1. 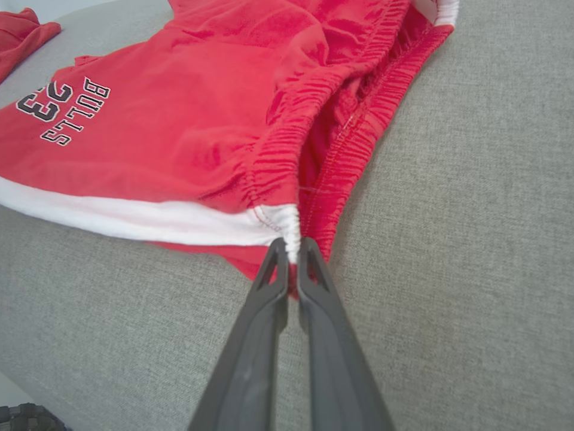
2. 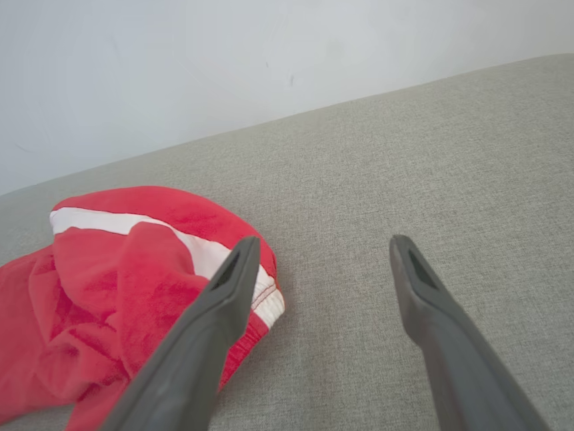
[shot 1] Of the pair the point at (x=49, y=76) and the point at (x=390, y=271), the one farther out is the point at (x=49, y=76).
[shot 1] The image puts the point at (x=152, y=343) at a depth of 13.9 cm.
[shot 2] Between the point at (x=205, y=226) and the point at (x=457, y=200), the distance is 17.9 cm.
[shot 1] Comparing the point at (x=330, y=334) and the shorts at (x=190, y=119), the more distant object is the shorts at (x=190, y=119).
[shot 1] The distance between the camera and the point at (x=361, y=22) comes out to 16.1 cm.
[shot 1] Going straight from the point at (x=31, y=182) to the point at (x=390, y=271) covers 22.5 cm.
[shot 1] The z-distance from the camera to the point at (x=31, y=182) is 19.2 cm.
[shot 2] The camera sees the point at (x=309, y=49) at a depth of 52.4 cm.
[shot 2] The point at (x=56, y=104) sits 63.4 cm from the camera.
